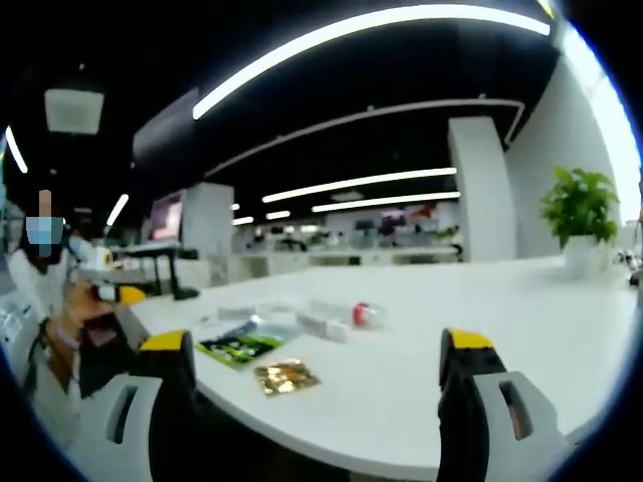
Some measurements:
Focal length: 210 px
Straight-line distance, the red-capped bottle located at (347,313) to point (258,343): 18 cm.
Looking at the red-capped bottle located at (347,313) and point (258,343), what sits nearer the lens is point (258,343).
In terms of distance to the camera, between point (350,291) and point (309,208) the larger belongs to point (309,208).
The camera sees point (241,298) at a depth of 60 cm.
